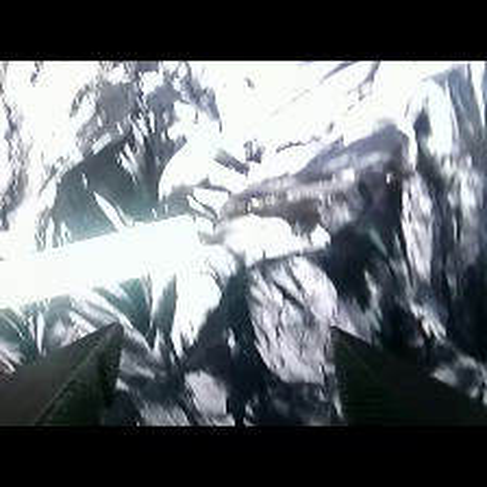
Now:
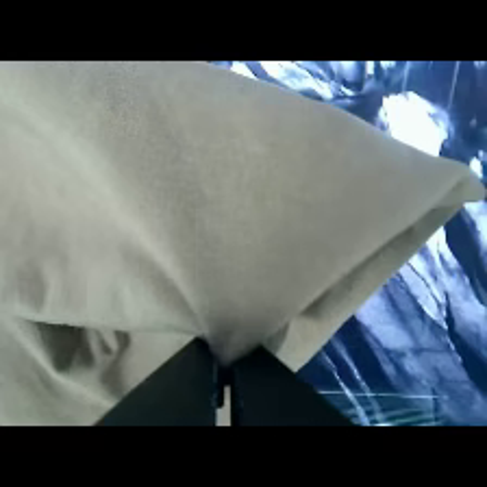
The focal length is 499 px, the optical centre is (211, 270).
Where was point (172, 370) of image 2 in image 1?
on the gripper
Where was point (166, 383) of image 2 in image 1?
on the gripper
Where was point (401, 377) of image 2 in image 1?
out of view
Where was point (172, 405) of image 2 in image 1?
on the gripper
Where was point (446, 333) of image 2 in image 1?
out of view
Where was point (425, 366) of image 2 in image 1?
out of view
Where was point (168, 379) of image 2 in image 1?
on the gripper
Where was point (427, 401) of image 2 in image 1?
out of view
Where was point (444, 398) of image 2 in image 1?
out of view
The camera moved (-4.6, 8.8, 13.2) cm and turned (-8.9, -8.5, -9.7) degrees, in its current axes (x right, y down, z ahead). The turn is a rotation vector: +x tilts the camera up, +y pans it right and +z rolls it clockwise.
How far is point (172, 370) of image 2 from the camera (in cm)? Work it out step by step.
In image 1: it moves with the camera, so can't triangulate
Estimated depth ≈ 12.2 cm
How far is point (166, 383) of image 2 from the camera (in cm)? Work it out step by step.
In image 1: it moves with the camera, so can't triangulate
Estimated depth ≈ 11.3 cm
